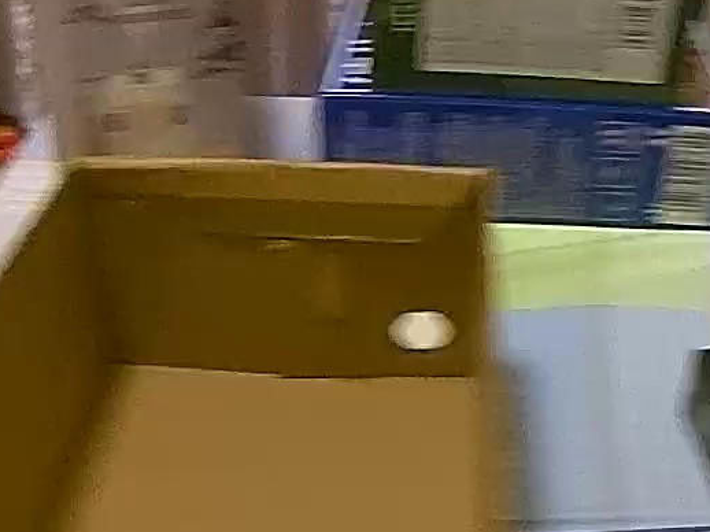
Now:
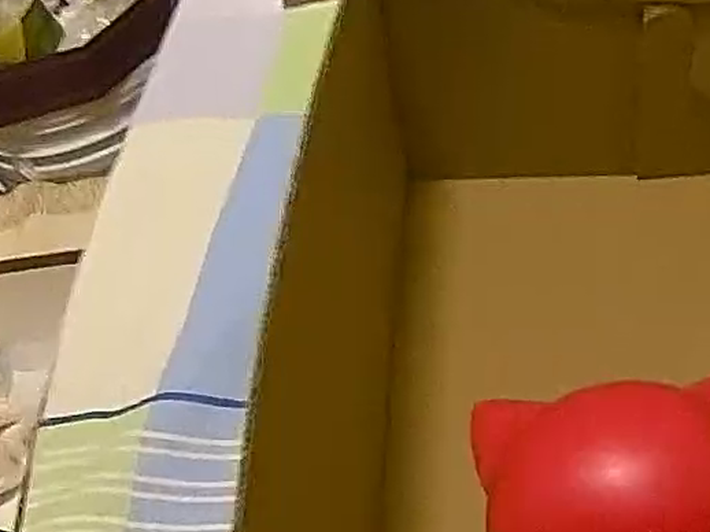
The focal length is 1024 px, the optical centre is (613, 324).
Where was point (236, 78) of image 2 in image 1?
hidden
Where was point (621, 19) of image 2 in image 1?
[255, 249]
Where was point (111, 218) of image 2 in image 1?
out of view
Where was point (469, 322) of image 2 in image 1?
[123, 471]
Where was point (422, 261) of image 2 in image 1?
[103, 423]
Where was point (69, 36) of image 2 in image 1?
out of view
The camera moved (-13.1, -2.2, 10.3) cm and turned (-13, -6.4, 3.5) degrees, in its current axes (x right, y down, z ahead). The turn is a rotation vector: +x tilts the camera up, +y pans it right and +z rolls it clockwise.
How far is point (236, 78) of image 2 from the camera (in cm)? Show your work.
Same point in image 1: hidden, so can't triangulate
Estimated depth ≈ 48.5 cm
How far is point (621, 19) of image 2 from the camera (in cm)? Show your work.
Same point in image 1: (255, 249)
Lens distortion: too large to triangulate
Estimated depth ≈ 37.7 cm
